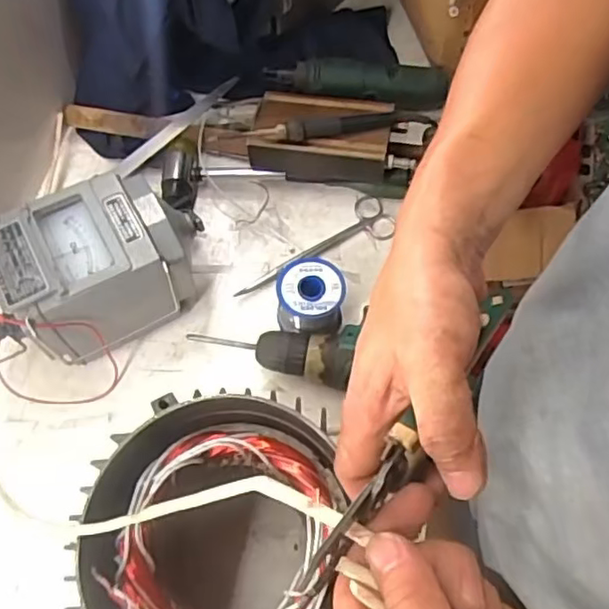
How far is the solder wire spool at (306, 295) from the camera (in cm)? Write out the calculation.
Edge pixels: (312, 257), (312, 334)
Actual size across the line of sight ≈ 7.5 cm
Apparent size = 334 − 257 = 77 px
Focal length ≈ 610 px
Depth = focal length × actual size / apparent size = 610 × 7.5 / 77 = 59.4 cm
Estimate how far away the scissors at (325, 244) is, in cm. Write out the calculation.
Edge pixels: (233, 294), (393, 231)
Actual size across the line of sight ≈ 18.2 cm
Apparent size = √((393 − 233)² + (294 − 231)²) = 172 px
Depth = focal length × actual size / apparent size = 610 × 18.2 / 172 = 64.5 cm
